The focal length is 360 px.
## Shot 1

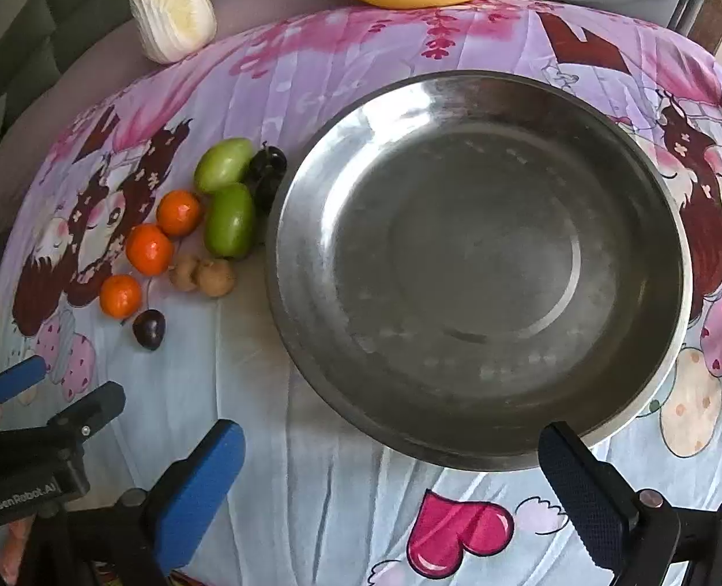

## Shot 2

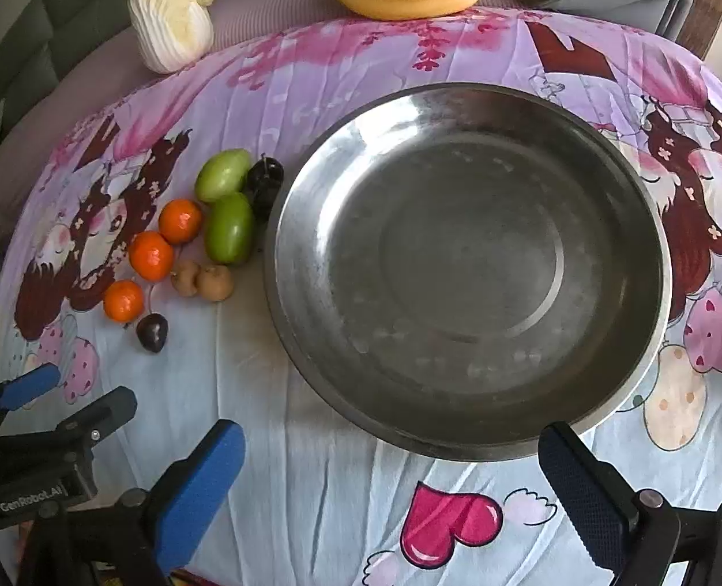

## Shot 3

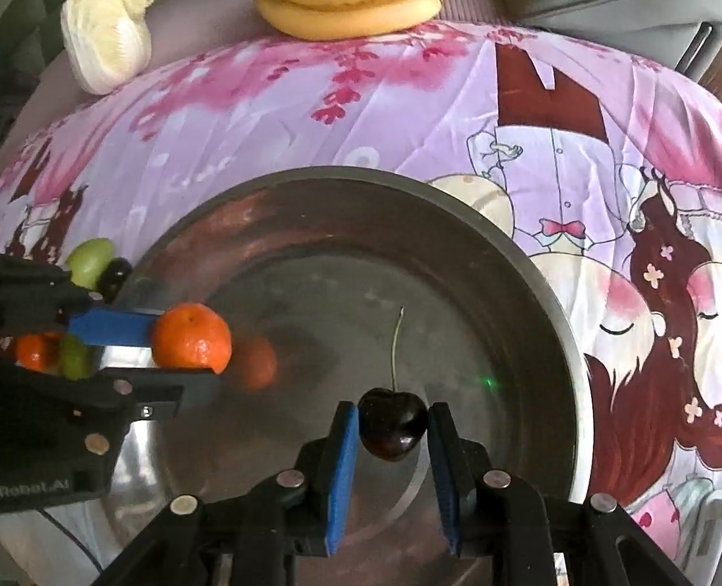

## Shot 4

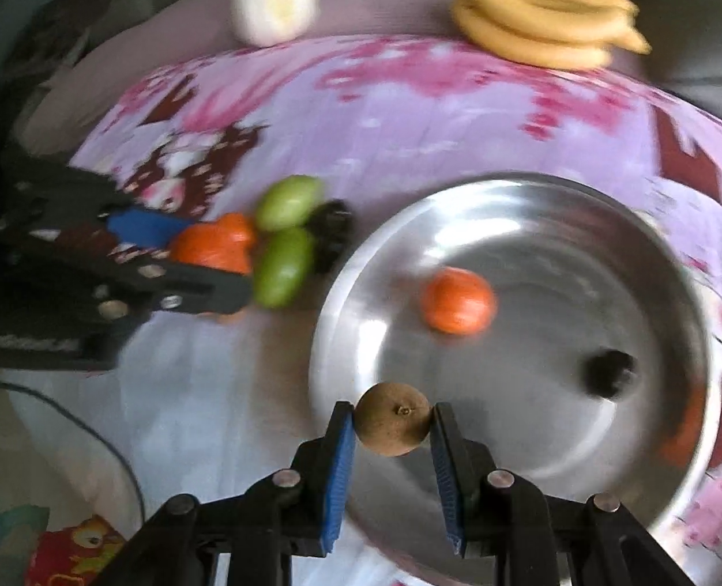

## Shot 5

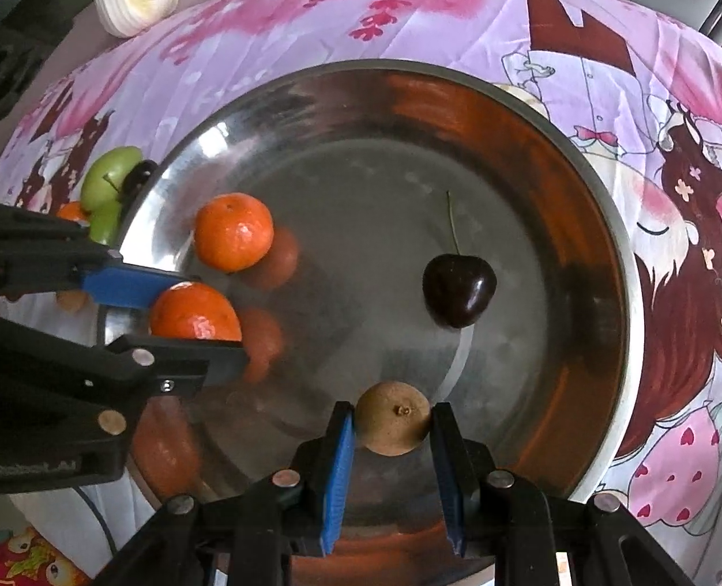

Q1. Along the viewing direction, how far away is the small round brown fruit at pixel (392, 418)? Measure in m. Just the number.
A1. 0.104

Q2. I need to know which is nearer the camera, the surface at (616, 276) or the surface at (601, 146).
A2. surface at (616, 276)

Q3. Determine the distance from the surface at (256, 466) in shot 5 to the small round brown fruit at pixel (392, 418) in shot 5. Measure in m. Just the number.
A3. 0.077

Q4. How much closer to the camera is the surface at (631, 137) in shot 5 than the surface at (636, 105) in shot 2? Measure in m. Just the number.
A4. 0.072

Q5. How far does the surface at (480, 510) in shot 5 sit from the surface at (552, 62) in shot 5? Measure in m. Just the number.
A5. 0.239

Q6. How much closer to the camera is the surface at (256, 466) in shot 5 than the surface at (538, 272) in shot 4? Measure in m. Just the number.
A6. 0.060

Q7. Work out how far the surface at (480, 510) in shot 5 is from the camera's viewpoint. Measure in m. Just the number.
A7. 0.067

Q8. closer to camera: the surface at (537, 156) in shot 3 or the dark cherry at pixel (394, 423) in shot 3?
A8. dark cherry at pixel (394, 423) in shot 3

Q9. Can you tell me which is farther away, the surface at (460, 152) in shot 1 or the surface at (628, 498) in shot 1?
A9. surface at (460, 152) in shot 1

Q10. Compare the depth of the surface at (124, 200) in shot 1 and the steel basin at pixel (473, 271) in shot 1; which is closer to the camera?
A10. steel basin at pixel (473, 271) in shot 1

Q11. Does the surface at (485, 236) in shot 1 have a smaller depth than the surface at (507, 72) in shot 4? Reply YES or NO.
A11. YES

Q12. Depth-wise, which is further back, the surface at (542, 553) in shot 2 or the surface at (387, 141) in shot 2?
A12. surface at (387, 141) in shot 2

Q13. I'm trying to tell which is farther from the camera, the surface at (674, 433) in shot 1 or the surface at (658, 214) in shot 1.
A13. surface at (658, 214) in shot 1

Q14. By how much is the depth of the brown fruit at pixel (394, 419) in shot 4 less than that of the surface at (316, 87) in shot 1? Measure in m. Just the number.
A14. 0.163

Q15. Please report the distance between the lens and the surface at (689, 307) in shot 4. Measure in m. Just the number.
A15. 0.139

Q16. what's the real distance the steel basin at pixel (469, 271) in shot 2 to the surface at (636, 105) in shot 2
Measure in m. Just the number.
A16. 0.241

